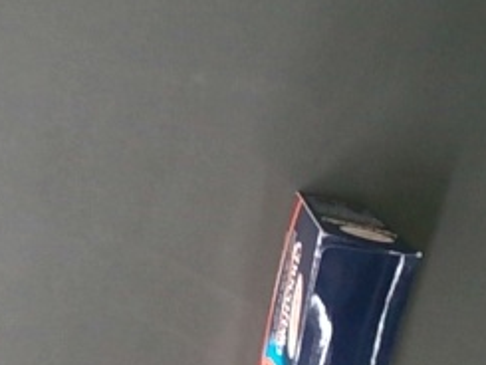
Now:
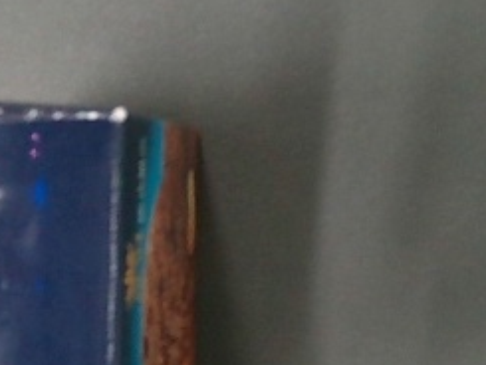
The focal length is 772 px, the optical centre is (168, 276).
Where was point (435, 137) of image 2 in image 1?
out of view
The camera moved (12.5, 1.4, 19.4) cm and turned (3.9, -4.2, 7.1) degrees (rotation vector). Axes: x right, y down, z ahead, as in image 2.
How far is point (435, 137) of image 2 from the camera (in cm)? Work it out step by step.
In image 1: out of view, so can't triangulate
Depth: about 20.5 cm
